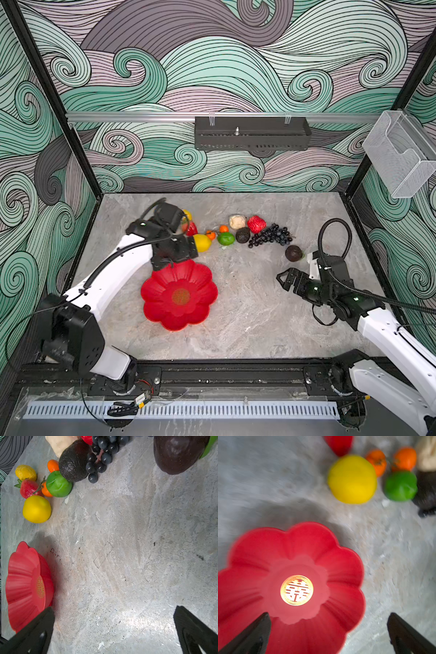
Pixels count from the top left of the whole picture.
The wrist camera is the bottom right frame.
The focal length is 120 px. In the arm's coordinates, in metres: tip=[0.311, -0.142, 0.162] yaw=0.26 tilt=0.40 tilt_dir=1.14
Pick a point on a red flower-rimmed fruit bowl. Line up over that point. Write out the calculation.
Red flower-rimmed fruit bowl: pixel (246, 579)
Going straight down, the gripper lands at: (306, 562)
Gap right in the picture ≈ -0.101 m
Gap up in the picture ≈ -0.014 m
Picture right, in the arm's axes = (cos(yaw), sin(yaw)) = (cos(0.26), sin(0.26)) = (0.966, 0.257)
Picture up, in the arm's axes = (-sin(yaw), cos(yaw)) = (-0.257, 0.966)
Move = gap right × picture right + gap up × picture up = -0.101 × (0.966, 0.257) + (-0.014) × (-0.257, 0.966) = (-0.094, -0.039) m
Goal = tip + move = (0.311, -0.142) + (-0.094, -0.039) = (0.217, -0.181) m
Length of the move = √((-0.094)² + (-0.039)²) = 0.102 m
Lined up before moving (within 0.02 m)? 0.102 ≥ 0.02, so no
